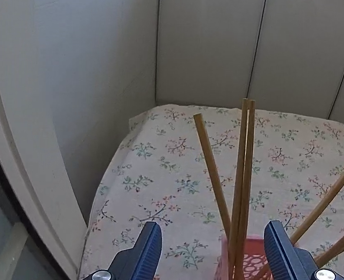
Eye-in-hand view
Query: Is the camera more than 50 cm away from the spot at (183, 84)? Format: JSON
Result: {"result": true}
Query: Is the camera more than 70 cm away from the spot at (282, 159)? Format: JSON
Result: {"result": false}
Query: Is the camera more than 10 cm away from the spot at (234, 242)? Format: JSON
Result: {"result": true}
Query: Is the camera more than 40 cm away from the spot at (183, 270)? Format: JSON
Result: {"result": false}
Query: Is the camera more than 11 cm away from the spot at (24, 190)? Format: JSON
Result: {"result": true}
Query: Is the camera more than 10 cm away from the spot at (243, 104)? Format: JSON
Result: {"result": true}
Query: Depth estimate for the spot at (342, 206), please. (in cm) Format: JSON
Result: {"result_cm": 37.6}
